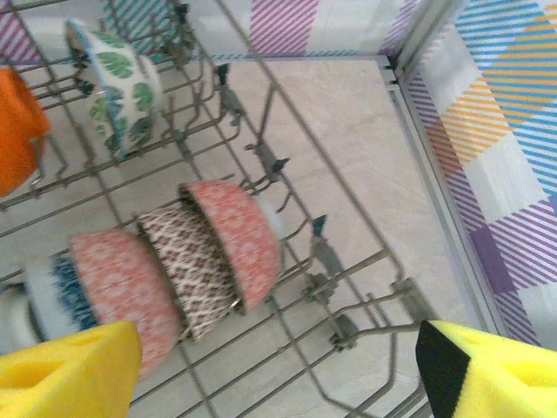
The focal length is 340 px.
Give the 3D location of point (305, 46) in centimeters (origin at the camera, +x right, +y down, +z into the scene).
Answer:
(4.7, -24.1, 50.2)

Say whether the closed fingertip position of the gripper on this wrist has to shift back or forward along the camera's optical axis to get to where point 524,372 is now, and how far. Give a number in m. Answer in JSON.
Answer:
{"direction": "back", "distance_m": 0.022}

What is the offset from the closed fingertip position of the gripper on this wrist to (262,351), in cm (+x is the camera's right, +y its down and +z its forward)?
(-1.3, 10.4, 24.2)

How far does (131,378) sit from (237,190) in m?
0.180

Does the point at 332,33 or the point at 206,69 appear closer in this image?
the point at 206,69

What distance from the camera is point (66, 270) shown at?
0.218 metres

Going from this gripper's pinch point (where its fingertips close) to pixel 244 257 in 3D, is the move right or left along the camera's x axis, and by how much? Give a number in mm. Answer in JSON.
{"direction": "left", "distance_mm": 21}

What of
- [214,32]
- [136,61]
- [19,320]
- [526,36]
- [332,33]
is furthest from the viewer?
[332,33]

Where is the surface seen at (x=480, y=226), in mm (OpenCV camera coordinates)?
(282, 23, 463)

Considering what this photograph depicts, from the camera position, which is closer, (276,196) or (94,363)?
(94,363)

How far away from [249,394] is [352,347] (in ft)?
0.369

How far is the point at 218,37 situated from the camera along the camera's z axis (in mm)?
455

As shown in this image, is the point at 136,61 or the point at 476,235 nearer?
the point at 136,61

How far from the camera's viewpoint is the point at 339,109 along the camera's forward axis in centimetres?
46.8

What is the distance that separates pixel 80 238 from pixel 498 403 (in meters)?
0.231

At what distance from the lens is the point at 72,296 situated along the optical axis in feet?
0.686

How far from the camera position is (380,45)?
533 mm

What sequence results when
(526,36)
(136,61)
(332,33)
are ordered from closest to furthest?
(136,61), (526,36), (332,33)

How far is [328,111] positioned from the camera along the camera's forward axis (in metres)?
0.463

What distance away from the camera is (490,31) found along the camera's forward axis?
41.3cm

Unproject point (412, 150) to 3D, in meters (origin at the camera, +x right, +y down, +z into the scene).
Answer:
(0.196, -0.085, 0.484)

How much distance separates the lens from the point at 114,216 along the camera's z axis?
0.354 metres

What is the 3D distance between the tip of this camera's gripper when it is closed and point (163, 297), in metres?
0.145

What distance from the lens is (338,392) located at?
13.07 inches

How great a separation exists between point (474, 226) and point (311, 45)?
1.146 feet

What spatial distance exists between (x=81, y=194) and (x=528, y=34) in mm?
512

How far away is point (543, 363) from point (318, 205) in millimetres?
339
